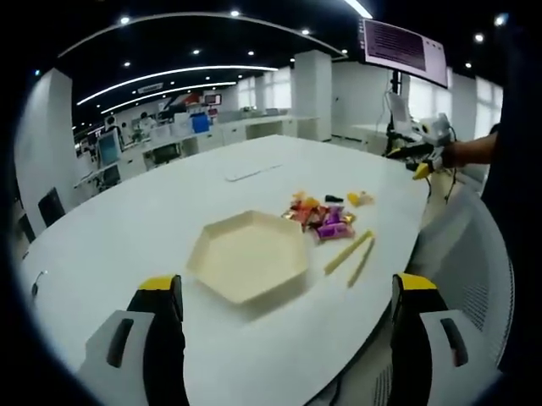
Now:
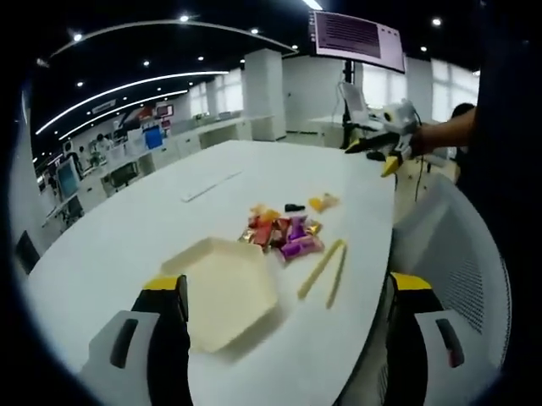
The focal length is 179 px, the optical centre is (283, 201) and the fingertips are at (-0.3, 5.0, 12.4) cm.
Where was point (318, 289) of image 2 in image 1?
[344, 269]
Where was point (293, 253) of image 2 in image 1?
[328, 235]
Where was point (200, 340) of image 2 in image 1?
[224, 294]
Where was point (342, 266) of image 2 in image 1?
[368, 254]
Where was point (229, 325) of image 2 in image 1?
[255, 284]
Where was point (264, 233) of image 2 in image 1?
[304, 215]
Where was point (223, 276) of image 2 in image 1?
[260, 244]
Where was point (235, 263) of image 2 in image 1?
[272, 235]
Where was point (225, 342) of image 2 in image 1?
[246, 298]
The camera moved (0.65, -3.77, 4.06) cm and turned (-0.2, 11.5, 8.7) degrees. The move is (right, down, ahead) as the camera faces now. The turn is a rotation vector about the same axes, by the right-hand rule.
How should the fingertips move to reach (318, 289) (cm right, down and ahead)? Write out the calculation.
In image 1: (344, 269)
Lens distortion: too large to triangulate
Depth ≈ 25.9 cm
Right of the camera ≈ 5.7 cm
Down from the camera ≈ 14.1 cm
Offset = (right, down, depth) - fingertips = (5.7, 14.1, 25.9) - (-0.3, 5.0, 12.4) = (6.0, 9.1, 13.5) cm
Between the fingers? no
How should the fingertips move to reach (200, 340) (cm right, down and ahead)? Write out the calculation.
In image 1: (224, 294)
Lens distortion: too large to triangulate
Depth ≈ 17.2 cm
Right of the camera ≈ -11.6 cm
Down from the camera ≈ 19.4 cm
Offset = (right, down, depth) - fingertips = (-11.6, 19.4, 17.2) - (-0.3, 5.0, 12.4) = (-11.3, 14.4, 4.8) cm
Between the fingers? no
